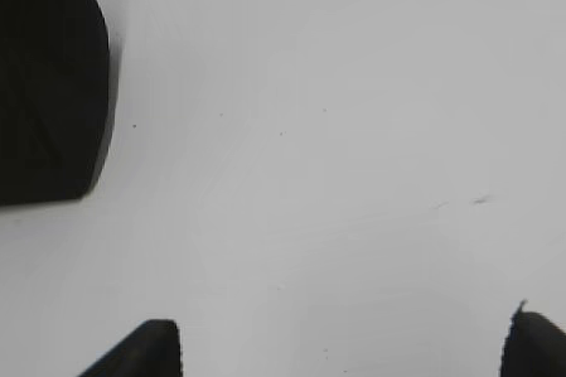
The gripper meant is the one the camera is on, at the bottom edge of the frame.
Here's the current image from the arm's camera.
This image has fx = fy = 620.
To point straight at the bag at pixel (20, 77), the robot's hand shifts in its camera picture up.
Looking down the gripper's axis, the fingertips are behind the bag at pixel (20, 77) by 235 mm.
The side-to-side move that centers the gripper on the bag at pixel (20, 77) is 164 mm left.
